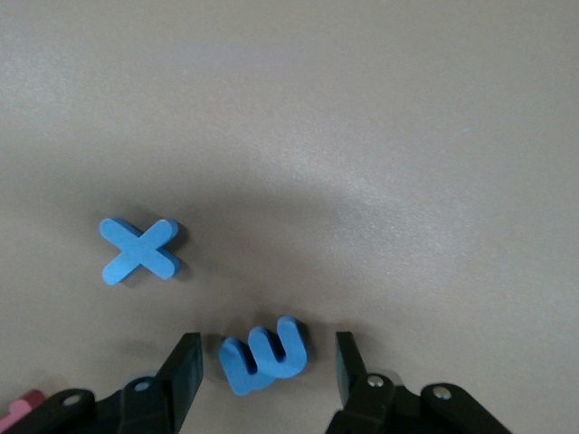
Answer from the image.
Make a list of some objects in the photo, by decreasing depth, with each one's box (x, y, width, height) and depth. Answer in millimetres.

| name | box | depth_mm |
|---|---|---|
| blue letter w | [218, 316, 90, 79] | 153 |
| pink foam letter | [0, 390, 45, 44] | 151 |
| blue letter x | [100, 218, 80, 67] | 150 |

